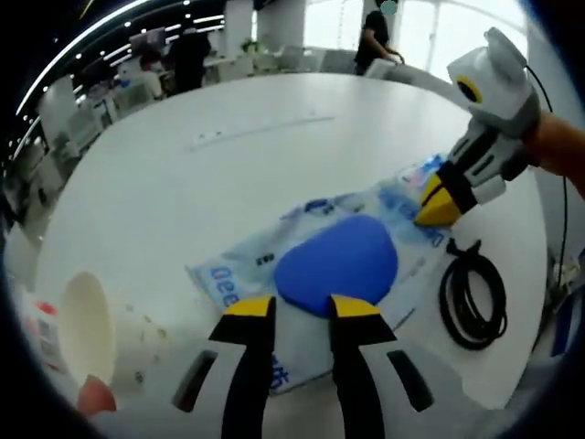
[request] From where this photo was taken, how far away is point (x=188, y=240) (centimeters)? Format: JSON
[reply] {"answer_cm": 16.3}
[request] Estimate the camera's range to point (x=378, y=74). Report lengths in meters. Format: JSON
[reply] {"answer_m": 0.973}
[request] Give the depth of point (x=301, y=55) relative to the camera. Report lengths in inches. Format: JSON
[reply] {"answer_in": 77.2}
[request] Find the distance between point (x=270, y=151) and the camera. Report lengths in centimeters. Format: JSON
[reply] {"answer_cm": 26.4}
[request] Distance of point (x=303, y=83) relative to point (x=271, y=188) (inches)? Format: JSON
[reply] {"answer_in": 23.5}
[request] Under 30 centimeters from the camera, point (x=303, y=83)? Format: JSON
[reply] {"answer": false}
